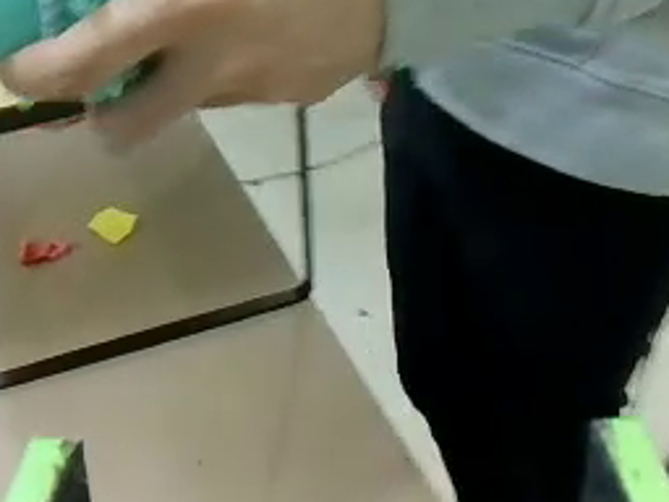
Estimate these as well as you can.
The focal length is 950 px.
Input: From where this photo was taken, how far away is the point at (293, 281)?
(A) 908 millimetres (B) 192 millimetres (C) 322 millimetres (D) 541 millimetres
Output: D
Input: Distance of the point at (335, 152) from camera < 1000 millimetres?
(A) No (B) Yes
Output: A
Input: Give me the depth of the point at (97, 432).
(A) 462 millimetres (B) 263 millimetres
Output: A
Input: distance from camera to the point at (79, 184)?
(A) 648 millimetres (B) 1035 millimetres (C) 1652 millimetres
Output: A
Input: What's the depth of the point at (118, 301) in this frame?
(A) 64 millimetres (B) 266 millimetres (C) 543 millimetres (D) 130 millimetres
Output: C
